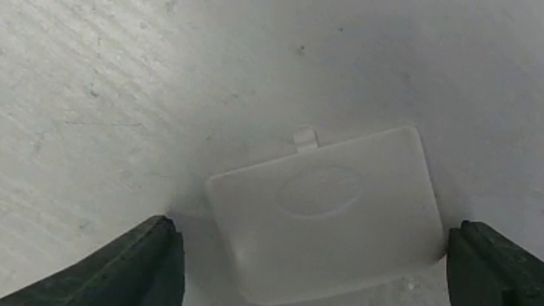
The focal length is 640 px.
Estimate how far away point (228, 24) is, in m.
0.134
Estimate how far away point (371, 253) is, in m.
0.152
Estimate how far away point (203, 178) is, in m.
0.146
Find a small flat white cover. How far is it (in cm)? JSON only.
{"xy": [324, 213], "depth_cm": 14.9}
